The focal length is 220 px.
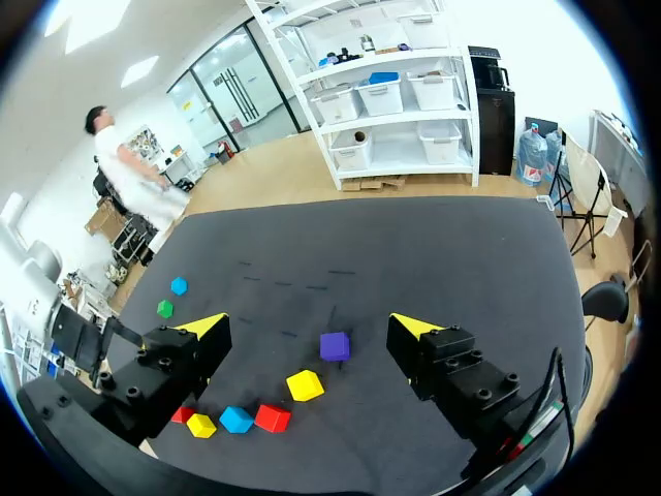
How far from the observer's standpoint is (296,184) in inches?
86.98

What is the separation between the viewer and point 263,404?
0.210 metres

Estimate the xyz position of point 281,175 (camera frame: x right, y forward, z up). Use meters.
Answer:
(-0.427, 2.532, 0.795)

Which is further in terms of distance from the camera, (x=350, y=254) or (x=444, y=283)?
(x=350, y=254)

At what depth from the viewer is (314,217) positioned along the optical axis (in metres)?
0.467

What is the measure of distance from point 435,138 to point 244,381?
1.555m

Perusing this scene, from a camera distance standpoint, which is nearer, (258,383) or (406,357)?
(406,357)

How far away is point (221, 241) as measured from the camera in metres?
0.562

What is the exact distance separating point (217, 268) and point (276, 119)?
139.46 inches

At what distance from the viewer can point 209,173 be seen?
4355mm

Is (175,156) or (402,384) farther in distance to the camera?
(175,156)

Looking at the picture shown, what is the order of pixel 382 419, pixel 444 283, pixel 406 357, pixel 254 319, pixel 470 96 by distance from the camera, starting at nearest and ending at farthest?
pixel 406 357 → pixel 382 419 → pixel 444 283 → pixel 254 319 → pixel 470 96

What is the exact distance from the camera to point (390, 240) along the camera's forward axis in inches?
13.62

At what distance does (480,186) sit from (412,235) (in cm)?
141.2

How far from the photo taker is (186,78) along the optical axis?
8.876 ft

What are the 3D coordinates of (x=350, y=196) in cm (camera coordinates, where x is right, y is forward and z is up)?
(27.0, 171.4, 35.4)

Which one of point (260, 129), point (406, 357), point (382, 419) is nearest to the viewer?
point (406, 357)

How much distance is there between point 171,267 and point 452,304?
74.3 centimetres

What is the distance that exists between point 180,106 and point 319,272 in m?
4.933

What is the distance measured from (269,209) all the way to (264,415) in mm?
483

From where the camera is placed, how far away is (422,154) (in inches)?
56.64

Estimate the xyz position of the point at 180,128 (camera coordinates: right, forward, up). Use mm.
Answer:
(-2872, 3482, 2365)

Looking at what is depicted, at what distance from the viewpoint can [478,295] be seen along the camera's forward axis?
0.223 m
